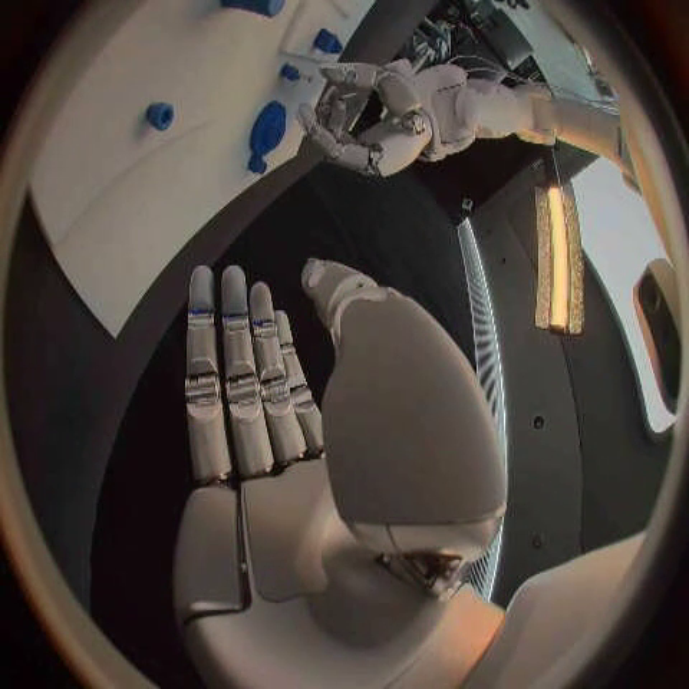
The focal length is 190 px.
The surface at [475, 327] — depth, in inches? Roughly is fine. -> Its depth is about 70 inches.
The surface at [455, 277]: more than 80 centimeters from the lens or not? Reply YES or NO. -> YES.
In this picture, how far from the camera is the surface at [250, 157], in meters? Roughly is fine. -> About 0.19 meters from the camera.
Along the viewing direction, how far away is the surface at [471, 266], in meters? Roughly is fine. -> About 2.07 meters from the camera.
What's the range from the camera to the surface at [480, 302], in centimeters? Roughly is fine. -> Close to 182 centimeters.
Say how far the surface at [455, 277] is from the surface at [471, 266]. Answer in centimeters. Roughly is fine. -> ~48 centimeters
